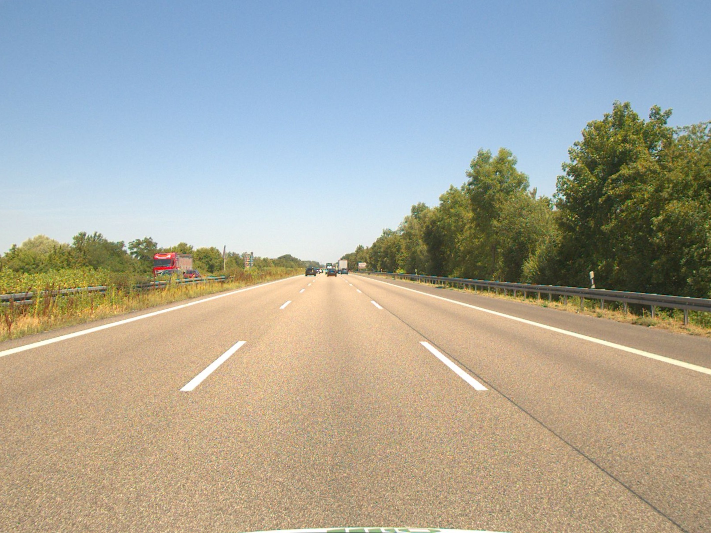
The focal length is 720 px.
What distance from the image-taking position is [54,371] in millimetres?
10381

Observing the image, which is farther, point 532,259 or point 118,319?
point 532,259

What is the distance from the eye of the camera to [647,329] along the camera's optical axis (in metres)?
18.1

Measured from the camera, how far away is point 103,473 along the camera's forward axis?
17.4 feet

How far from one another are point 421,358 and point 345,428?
5381mm

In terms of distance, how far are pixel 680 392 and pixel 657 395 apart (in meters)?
0.40

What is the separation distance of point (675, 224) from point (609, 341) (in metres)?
11.5

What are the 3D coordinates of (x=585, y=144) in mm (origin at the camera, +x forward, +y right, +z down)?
(37590, 11993, -6090)

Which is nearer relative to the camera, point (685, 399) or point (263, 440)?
point (263, 440)

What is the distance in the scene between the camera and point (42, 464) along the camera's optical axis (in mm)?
5418

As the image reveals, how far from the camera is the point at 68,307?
806 inches

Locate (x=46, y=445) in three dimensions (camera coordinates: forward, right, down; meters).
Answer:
(6.05, -2.61, 1.44)

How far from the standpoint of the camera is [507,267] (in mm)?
46554

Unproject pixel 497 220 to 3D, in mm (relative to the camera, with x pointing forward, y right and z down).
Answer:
(53467, 10573, -3220)

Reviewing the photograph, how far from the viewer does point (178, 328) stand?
705 inches

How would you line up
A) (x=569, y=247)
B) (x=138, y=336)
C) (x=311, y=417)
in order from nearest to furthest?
1. (x=311, y=417)
2. (x=138, y=336)
3. (x=569, y=247)

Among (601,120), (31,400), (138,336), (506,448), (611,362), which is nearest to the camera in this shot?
(506,448)

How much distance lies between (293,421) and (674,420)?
382cm

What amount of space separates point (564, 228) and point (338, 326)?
2286 centimetres

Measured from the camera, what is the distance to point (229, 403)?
8.04 meters

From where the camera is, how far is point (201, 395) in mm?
8546

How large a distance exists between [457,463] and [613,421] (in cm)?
236
